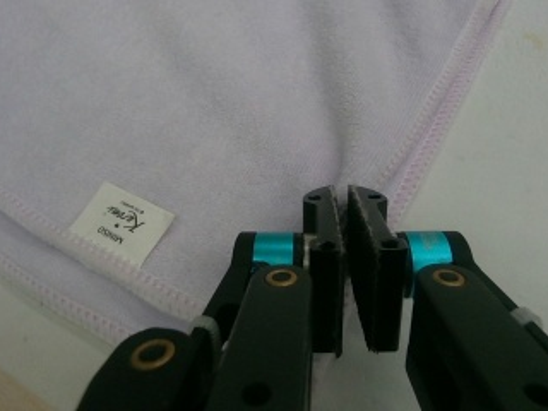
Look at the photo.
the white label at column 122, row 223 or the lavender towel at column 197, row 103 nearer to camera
the white label
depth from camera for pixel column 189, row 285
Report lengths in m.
approx. 0.115 metres
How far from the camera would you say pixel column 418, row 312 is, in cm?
approx. 6.7 centimetres
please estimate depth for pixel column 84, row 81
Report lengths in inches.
approx. 6.4 inches
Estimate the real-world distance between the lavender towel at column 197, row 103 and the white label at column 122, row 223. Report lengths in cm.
approx. 5.5 centimetres
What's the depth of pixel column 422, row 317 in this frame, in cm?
approx. 6.6 centimetres
